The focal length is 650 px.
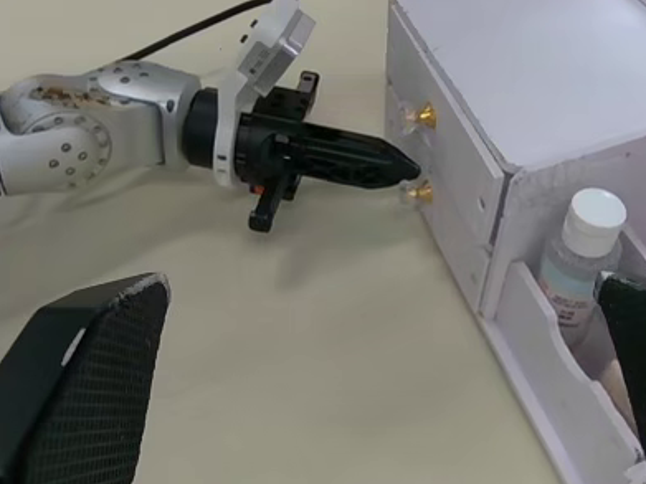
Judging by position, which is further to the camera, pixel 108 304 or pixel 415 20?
pixel 415 20

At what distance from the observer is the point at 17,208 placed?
0.424 metres

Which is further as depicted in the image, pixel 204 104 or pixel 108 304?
pixel 204 104

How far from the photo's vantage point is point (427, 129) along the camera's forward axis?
0.342m

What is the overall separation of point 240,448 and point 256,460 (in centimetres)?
1.0

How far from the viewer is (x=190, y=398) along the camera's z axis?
13.14 inches

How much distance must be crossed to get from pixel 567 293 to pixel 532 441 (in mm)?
81

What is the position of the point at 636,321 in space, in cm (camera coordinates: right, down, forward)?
(4.5, 1.1, 9.2)

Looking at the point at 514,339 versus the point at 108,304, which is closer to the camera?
the point at 108,304

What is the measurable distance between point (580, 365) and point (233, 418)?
168 millimetres

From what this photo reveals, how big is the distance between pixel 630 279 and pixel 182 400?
27.5 centimetres

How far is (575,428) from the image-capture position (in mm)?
290

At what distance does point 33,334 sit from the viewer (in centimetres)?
7.1

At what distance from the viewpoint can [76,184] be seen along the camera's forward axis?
365 millimetres

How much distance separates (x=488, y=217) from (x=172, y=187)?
0.739 ft

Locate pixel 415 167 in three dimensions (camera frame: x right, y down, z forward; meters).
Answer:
(0.052, -0.042, 0.366)

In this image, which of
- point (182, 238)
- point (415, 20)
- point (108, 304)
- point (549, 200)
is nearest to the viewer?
point (108, 304)

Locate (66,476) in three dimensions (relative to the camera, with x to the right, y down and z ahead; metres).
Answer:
(-0.026, 0.023, 0.066)

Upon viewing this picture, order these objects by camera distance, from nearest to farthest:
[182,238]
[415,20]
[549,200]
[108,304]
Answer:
[108,304] < [549,200] < [415,20] < [182,238]

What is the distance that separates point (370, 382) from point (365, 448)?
0.118 feet

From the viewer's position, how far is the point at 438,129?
325 mm

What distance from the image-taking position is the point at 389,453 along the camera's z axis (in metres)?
0.314

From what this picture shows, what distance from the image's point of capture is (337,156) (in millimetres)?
362
